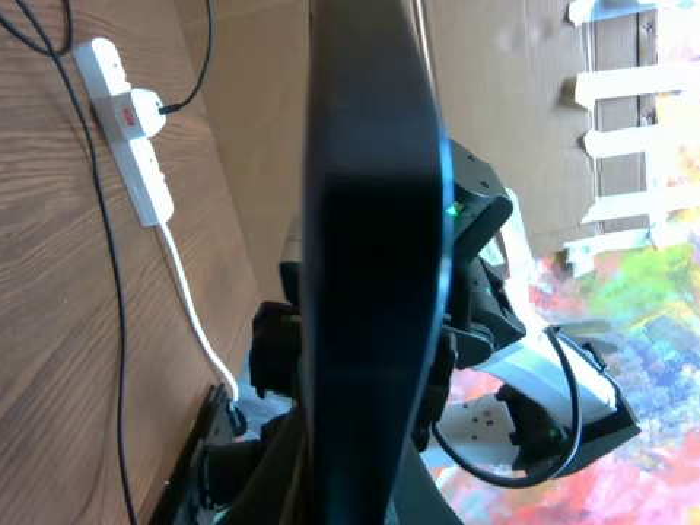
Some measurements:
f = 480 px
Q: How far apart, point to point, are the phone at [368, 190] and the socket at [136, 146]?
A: 551 mm.
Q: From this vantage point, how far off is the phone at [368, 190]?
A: 40 mm.
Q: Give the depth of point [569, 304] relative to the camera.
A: 1098 mm.
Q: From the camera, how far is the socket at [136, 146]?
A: 520 mm.
